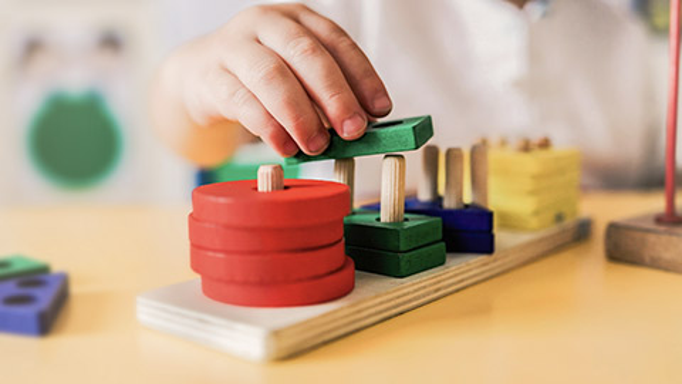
depth to the wooden toy stand at [337, 313]:
37.6 cm
measured distance the point at [540, 165] to the red wooden ring at [272, 204]:
20.4 cm
estimated depth of the point at [266, 256]:
37.0 cm
the green square block at [375, 140]-to-point at [540, 165] depth gap:
10.2 cm
